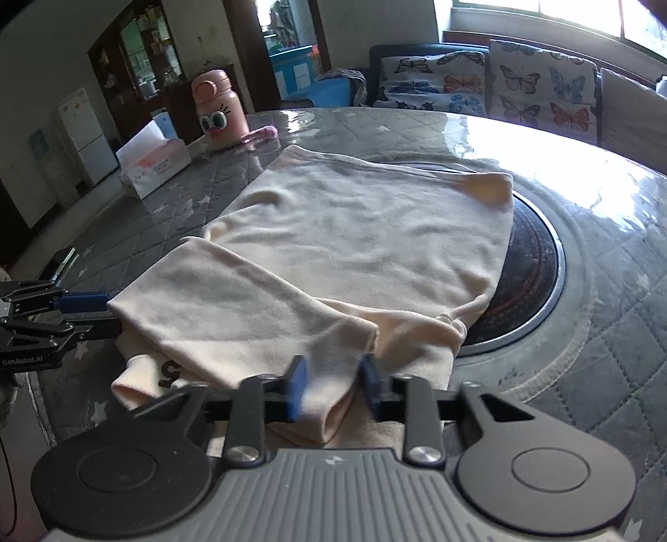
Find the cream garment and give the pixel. column 354, row 234
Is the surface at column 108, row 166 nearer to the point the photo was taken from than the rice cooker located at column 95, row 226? There isn't a rice cooker in this view.
